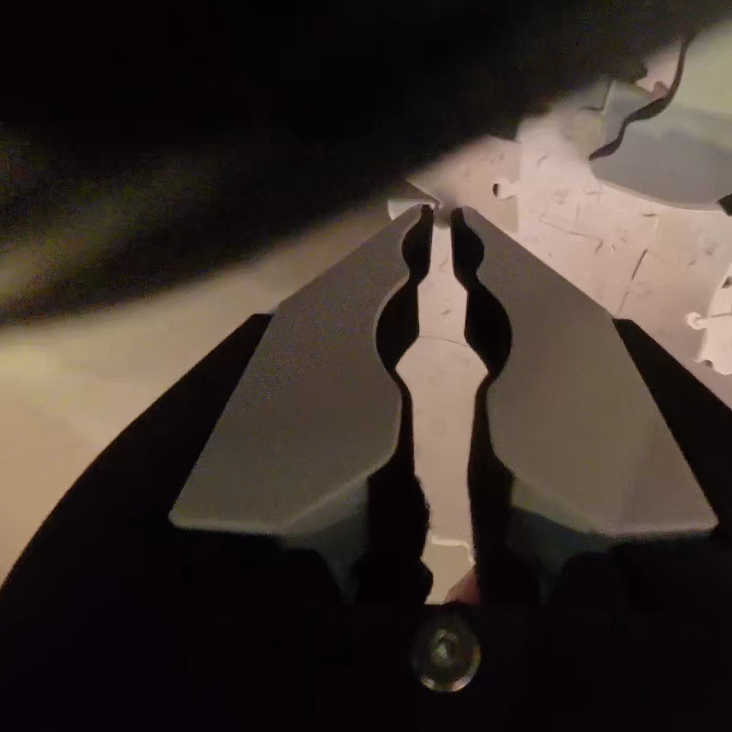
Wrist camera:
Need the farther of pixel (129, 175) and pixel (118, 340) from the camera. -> Looks like pixel (118, 340).
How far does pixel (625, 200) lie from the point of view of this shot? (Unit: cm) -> Pixel (625, 200) sits about 16.6 centimetres away.
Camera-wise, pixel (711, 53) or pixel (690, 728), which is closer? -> That's pixel (690, 728).
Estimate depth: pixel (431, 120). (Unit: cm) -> Approximately 5.6 centimetres.
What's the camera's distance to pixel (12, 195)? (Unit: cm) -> Its depth is about 6.8 centimetres.
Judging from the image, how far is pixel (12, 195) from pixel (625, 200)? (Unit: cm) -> The distance is about 16.2 centimetres.
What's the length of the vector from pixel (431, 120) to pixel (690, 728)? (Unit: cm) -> About 5.9 centimetres, straight-line.
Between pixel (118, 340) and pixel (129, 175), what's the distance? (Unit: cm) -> That's roughly 18.4 centimetres.
